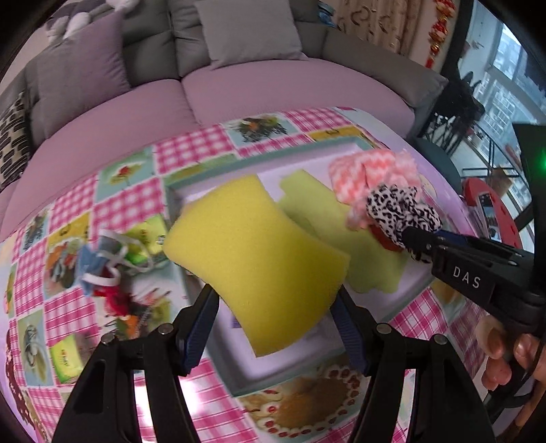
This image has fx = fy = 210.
In camera coordinates, the surface at [155, 287] has a depth of nineteen centimetres.
In camera coordinates, the surface at [300, 239] has a depth of twelve centimetres.
In camera coordinates, the surface at [291, 134] has a depth of thirty-three centimetres.
In camera coordinates, the surface at [243, 342] has a depth of seventeen centimetres.
In camera coordinates, the surface at [444, 199] has a depth of twenty-seven centimetres.
In camera coordinates, the surface at [155, 146] has a depth of thirty centimetres.
The distance of the surface at [243, 342] from the surface at [444, 199] is about thirty-eight centimetres.
The distance from the surface at [155, 146] to the surface at [300, 239] is thirty-three centimetres.
